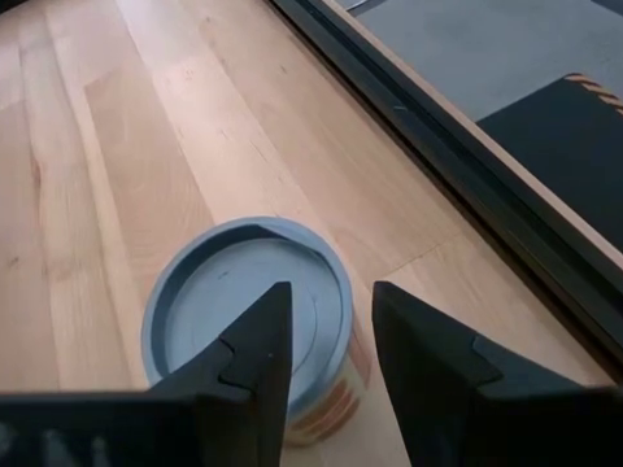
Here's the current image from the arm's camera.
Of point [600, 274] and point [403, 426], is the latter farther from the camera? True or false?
False
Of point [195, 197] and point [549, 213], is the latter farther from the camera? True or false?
False
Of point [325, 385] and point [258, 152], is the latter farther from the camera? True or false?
True
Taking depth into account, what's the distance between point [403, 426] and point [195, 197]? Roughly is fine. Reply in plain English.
It's about 7 inches.
